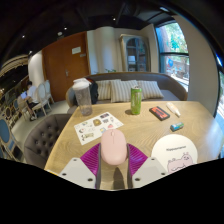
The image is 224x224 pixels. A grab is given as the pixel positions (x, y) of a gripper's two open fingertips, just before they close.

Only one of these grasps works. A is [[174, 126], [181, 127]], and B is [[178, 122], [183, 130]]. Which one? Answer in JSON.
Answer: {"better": "B", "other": "too_narrow"}

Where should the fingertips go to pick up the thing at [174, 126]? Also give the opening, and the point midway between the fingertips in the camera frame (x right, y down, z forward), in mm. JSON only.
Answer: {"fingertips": [[177, 122], [183, 130]], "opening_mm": 63, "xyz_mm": [346, 72, 336]}

